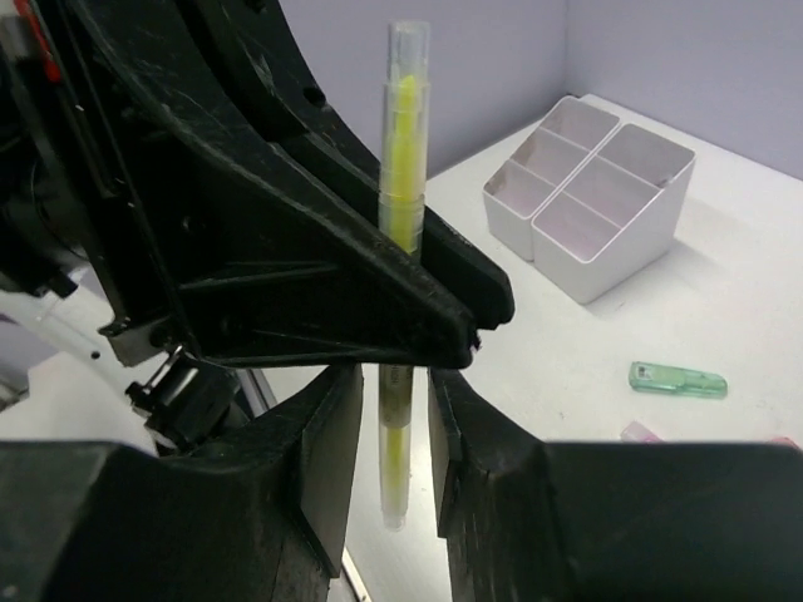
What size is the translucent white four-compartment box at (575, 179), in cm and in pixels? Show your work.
True size ≈ 21.7 cm
Edge pixels: (526, 141), (665, 250)
Apparent size = √((665 − 526)² + (250 − 141)²) = 177 px
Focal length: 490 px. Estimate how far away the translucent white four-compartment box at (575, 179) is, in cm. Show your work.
Depth = focal length × true size / apparent size = 490 × 21.7 / 177 = 60.1 cm
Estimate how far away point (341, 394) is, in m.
0.11
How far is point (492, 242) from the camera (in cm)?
66.5
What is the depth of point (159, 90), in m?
0.11
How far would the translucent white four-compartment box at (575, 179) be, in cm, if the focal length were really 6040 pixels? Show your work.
Depth = focal length × true size / apparent size = 6040 × 21.7 / 177 = 740.5 cm
